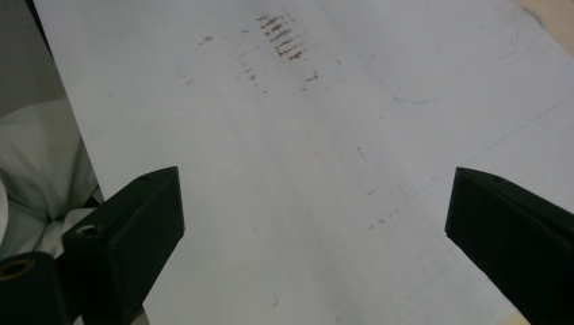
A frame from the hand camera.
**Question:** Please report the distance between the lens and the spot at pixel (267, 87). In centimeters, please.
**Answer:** 31.2

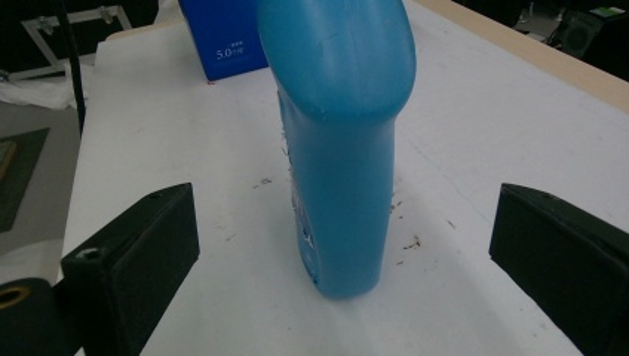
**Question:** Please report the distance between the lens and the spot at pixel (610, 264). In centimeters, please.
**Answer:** 6.1

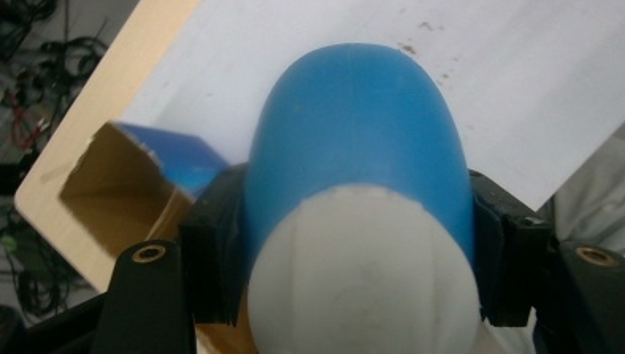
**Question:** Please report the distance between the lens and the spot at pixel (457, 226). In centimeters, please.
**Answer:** 8.1

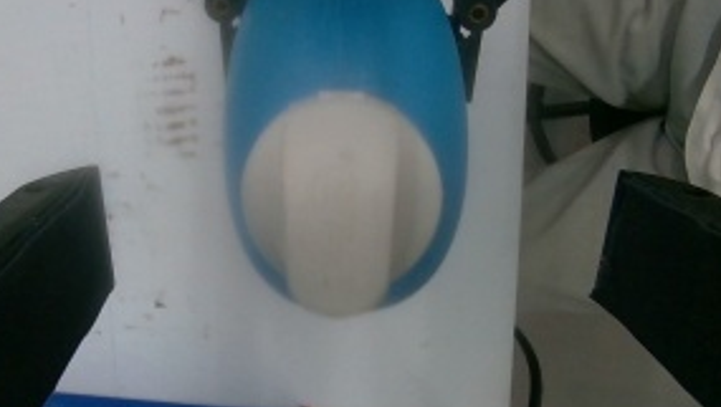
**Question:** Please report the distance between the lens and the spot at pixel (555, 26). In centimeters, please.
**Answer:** 51.1

